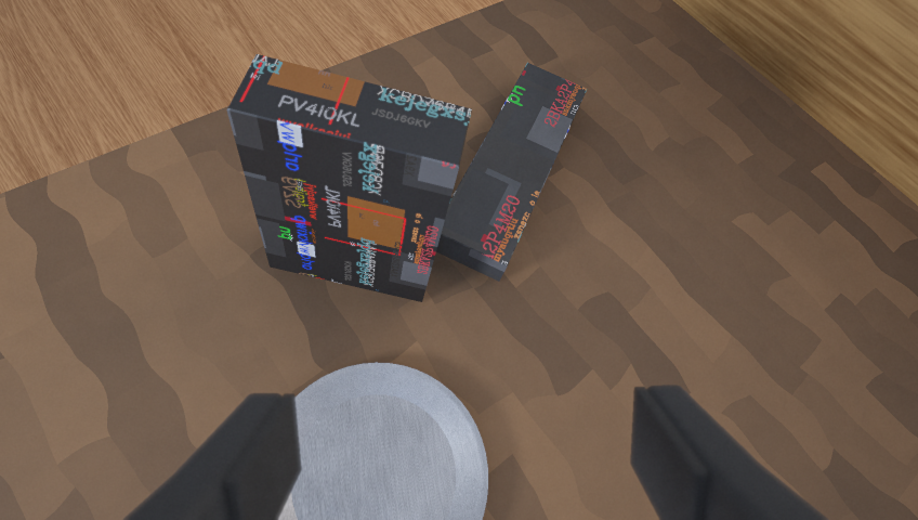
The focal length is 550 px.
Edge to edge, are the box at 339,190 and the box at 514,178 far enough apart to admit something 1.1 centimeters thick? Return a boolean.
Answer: False
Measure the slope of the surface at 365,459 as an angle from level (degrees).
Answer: 0 deg.
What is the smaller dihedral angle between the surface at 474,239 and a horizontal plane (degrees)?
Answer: 0 deg.
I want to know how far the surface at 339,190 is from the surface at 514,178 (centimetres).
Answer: 19.6 centimeters.
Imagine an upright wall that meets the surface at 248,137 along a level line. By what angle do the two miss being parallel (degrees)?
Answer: 0 deg.
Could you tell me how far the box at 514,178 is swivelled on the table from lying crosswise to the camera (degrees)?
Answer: 66 deg.
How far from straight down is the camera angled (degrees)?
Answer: 30 deg.
